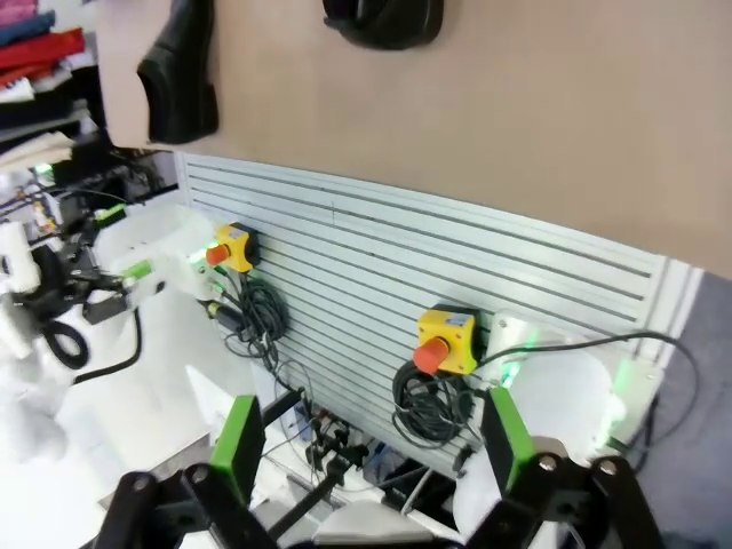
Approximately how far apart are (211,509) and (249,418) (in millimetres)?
44

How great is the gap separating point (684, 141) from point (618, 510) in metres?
0.273

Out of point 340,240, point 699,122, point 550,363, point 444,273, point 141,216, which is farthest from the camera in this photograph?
point 141,216

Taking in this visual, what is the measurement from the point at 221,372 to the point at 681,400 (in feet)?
4.992

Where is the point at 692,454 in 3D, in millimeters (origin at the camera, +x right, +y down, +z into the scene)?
(1225, 642, 1106)

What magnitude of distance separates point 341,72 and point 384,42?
0.384 feet

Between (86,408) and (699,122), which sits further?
(86,408)

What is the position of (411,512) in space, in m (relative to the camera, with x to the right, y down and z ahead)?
(0.090, 0.457, 0.738)

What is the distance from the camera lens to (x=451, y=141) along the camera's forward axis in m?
0.344

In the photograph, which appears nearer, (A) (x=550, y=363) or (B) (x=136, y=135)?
(A) (x=550, y=363)

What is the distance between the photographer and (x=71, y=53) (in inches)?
51.36

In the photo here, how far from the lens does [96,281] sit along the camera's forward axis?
1.350 ft

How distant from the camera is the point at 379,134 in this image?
0.386m

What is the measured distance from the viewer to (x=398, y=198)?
57.4cm

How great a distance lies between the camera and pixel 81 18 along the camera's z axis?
1616mm

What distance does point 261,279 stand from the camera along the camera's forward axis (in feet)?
2.917

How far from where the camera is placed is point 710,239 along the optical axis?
234mm

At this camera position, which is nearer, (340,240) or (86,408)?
(340,240)

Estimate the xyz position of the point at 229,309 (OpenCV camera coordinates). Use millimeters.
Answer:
(-343, 65, 1004)

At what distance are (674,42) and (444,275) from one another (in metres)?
0.431

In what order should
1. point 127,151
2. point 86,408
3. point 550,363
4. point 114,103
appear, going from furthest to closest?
point 127,151 > point 86,408 > point 114,103 > point 550,363

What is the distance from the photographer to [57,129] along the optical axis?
143.3cm

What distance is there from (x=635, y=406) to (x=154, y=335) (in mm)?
1254
